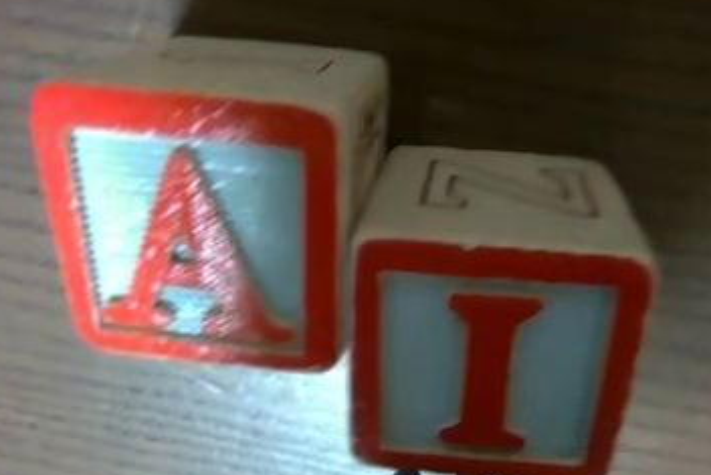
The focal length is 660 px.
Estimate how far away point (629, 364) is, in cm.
6.6
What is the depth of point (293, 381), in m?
0.11
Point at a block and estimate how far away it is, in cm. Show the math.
Location: (209, 136)
Opposite edges: (44, 185), (353, 212)
Size in the image = √((353 - 44)² + (212 - 185)²) = 310 px
Real size ≈ 3.0 cm
Depth = focal length × real size / size in the image = 660 × 3.0 / 310 = 6.4 cm
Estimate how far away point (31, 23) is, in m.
0.09
